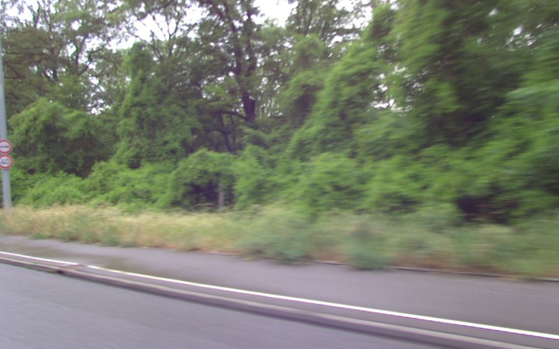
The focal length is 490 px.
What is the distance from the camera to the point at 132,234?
13840 mm

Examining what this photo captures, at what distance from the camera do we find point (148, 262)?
10412mm

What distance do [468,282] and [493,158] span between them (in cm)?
451

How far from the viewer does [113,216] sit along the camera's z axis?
16967mm

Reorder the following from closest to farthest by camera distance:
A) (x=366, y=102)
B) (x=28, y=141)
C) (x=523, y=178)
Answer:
(x=523, y=178)
(x=366, y=102)
(x=28, y=141)

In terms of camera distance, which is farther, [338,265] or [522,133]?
[522,133]

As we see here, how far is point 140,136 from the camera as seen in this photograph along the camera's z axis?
85.7ft

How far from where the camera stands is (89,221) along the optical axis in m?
16.7

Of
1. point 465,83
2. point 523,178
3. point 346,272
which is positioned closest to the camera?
point 346,272

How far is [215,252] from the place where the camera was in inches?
431

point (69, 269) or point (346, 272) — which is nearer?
point (346, 272)

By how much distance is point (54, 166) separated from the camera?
28.7m

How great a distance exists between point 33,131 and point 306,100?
1641cm

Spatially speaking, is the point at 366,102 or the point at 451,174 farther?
the point at 366,102

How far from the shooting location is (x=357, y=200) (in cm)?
1297

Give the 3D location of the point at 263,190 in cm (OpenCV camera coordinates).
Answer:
(-55, 55, 1672)

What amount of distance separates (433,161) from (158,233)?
735cm

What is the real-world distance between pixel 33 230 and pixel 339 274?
1369 centimetres

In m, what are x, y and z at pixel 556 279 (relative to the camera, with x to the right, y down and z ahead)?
(3.78, 1.40, 6.83)

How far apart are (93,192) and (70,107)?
10.9m

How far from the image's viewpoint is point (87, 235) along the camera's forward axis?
14806 millimetres

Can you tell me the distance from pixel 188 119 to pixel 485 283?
21.8m

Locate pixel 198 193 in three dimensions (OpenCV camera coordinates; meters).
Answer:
(-3.36, 0.77, 20.12)
